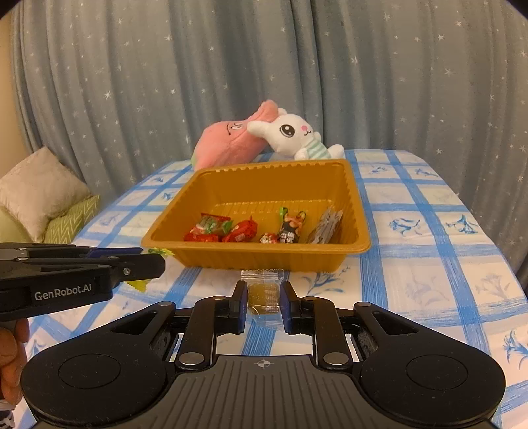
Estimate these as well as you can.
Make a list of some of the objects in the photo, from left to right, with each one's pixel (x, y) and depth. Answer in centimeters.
- green cushion: [63, 229], 71.3 cm
- green cushion: [88, 208], 84.5 cm
- red candy packet: [190, 236], 34.5 cm
- pink plush toy: [221, 143], 49.6 cm
- red candy packet: [245, 230], 32.7 cm
- orange plastic bin: [258, 191], 42.2 cm
- red candy packet: [267, 238], 30.1 cm
- white bunny plush toy: [289, 135], 43.9 cm
- black snack packet: [289, 232], 31.9 cm

